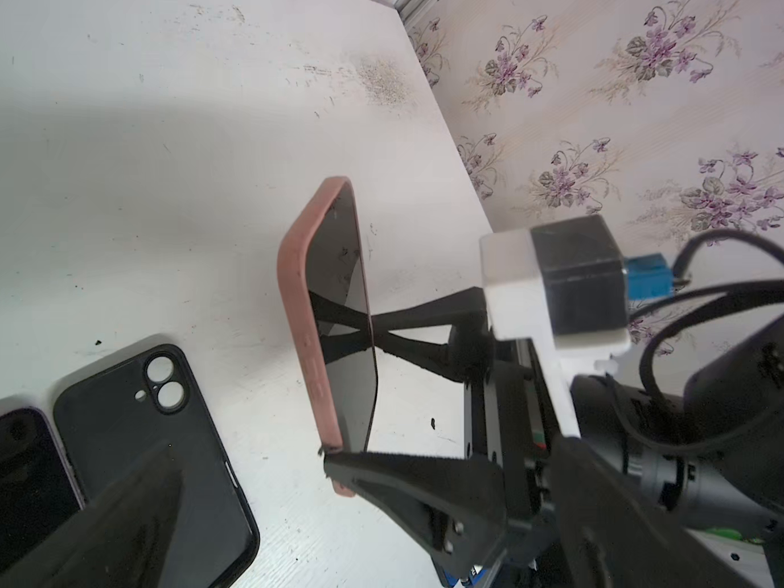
- Estimate the distance from the fingertips to the pink phone case near (307, 219).
- 8.6 cm
- Sideways move to line up with the black case near (110, 427), please.
- 16.0 cm left
